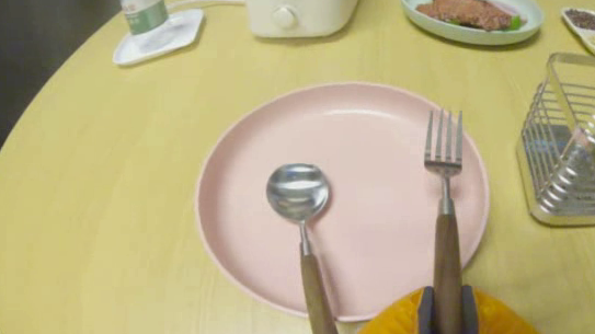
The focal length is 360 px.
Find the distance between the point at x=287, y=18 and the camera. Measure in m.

about 0.371 metres

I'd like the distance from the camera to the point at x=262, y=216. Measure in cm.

about 25.1 centimetres

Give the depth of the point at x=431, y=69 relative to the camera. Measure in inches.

about 13.7 inches

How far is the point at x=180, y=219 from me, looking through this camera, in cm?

about 27.2 centimetres

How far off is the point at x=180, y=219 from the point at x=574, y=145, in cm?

about 27.8 centimetres

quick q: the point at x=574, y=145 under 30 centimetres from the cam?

yes

